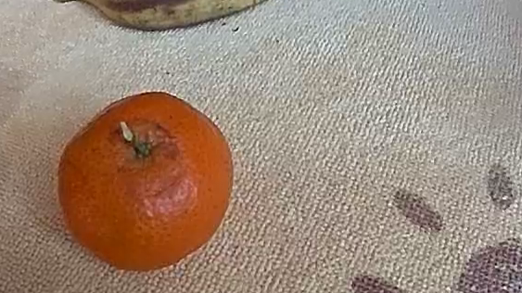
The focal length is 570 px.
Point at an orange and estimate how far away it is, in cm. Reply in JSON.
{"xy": [146, 173], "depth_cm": 11.2}
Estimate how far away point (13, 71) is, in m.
0.180
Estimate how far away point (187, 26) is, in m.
0.187
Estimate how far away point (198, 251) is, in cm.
13.6
